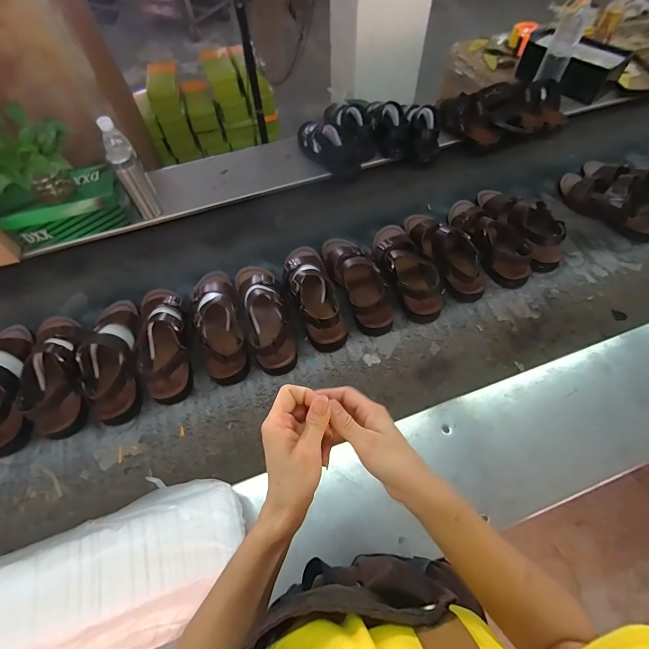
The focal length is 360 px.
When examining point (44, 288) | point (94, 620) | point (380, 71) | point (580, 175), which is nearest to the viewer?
point (94, 620)

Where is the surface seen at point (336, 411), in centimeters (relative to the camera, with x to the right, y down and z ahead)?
(1.1, 8.2, 33.5)

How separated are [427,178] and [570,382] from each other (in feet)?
2.188

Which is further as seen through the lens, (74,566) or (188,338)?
(188,338)

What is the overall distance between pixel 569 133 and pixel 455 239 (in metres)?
0.614

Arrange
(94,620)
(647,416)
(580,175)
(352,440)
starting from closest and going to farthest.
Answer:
(352,440) → (94,620) → (647,416) → (580,175)

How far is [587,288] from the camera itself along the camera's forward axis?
85.7 cm

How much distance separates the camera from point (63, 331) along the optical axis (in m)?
0.778

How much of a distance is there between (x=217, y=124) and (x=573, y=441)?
2034 mm

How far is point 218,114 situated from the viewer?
1.831 metres

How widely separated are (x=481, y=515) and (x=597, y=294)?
1.979ft

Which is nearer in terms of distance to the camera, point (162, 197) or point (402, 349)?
point (402, 349)

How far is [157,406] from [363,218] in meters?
0.698

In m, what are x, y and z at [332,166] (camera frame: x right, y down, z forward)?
(0.025, -0.475, 1.070)

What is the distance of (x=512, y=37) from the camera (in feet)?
4.729

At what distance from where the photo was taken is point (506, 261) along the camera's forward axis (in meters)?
0.842

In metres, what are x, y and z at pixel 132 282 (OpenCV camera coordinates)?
(-0.491, -0.107, 0.908)

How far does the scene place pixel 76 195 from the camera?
90.9 cm

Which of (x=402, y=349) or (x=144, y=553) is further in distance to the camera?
(x=402, y=349)

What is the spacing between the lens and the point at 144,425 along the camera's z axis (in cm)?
72.5

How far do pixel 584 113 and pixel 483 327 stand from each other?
3.275 ft

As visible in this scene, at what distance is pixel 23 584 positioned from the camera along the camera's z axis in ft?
1.590

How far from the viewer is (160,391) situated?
2.437 ft
